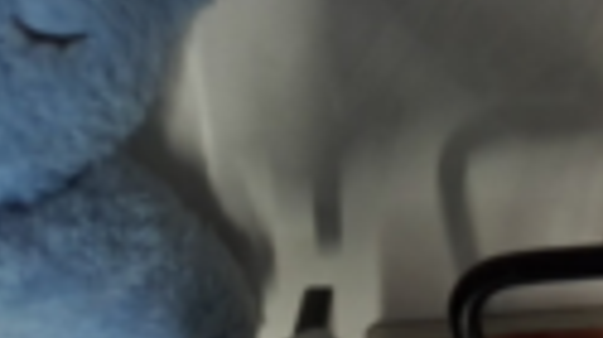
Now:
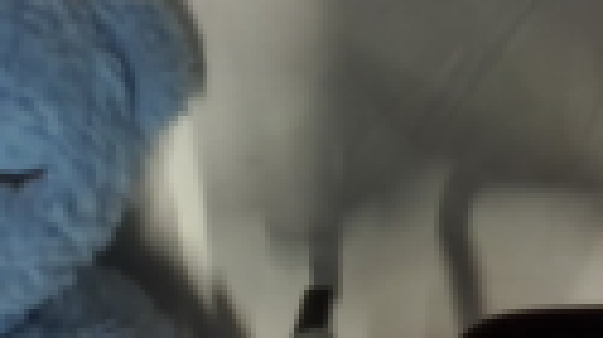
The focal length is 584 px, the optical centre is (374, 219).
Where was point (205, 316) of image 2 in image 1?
[225, 219]
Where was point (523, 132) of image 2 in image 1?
[525, 28]
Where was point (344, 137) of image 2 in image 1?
[357, 35]
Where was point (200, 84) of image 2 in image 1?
out of view
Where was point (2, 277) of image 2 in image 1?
[49, 131]
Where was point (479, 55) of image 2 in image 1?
out of view
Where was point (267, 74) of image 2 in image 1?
out of view
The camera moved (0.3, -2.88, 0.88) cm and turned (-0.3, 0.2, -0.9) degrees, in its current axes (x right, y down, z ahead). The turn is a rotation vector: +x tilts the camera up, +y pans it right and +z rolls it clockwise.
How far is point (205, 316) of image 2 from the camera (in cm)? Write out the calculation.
Match in image 1: (225, 219)
Lens distortion: small
Without the rotation = (225, 219) rotated by (0.3, -0.2, 0.9) degrees = (223, 214)
Shift in y = 214 − 316 = -102 px
Pixels from centre = 214 − 219 = -5 px
Depth = (focal length × move down − pixels from centre × move ahead) / shift = (584 × (-2.88) − (-5) × 0.88) / (-102) = (-1681.92 − (-4.4)) / (-102) = -1677.52 / (-102) = 16.4 cm
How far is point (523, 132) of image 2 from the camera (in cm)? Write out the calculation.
Match in image 1: (525, 28)
Lens distortion: small
Without the rotation = (525, 28) rotated by (0.3, -0.2, 0.9) degrees = (526, 27)
Shift in y = 27 − 132 = -105 px
Pixels from centre = 27 − 219 = -192 px
Depth = (focal length × move down − pixels from centre × move ahead) / shift = (584 × (-2.88) − (-192) × 0.88) / (-105) = (-1681.92 − (-168.96)) / (-105) = -1512.96 / (-105) = 14.4 cm
